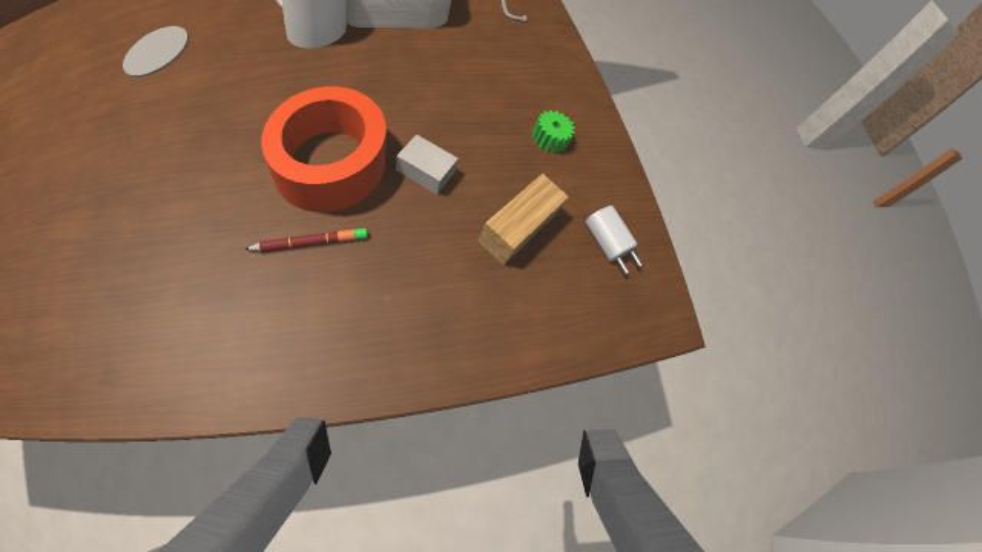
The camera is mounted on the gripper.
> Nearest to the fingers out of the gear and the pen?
the pen
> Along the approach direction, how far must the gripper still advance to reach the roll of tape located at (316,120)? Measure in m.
0.303 m
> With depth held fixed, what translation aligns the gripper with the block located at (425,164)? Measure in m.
0.049 m left and 0.073 m up
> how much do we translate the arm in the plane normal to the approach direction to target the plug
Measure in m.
0.127 m right and 0.008 m up
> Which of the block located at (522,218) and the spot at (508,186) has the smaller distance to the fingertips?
the block located at (522,218)
